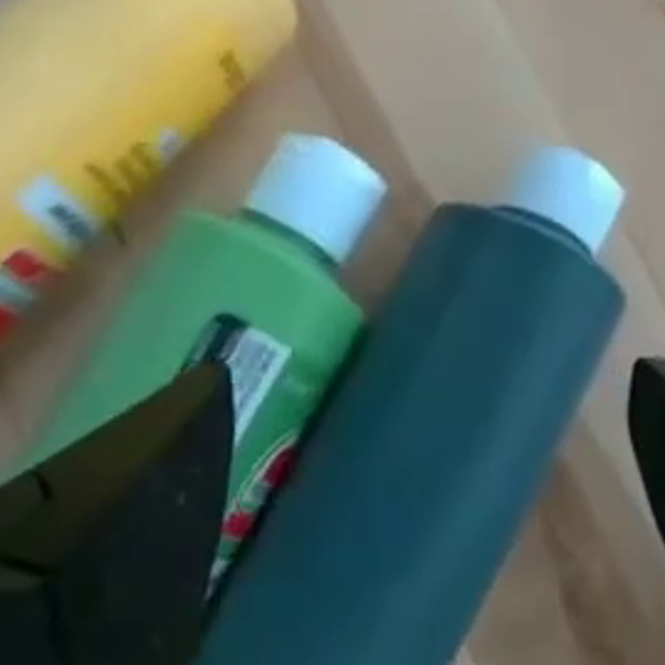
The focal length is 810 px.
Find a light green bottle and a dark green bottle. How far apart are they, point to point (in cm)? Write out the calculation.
Light green bottle: at (238, 300), depth ≈ 15.8 cm
Dark green bottle: at (374, 554), depth ≈ 15.4 cm
Difference across the image ≈ 5.5 cm
Depth difference = 15.8 − 15.4 = 0.4 cm
Total distance = √(difference across the image² + depth difference²) = √(5.5² + 0.4²) = 5.5 cm
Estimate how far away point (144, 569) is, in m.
0.075
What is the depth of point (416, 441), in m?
0.159
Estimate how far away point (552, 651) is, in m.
0.198
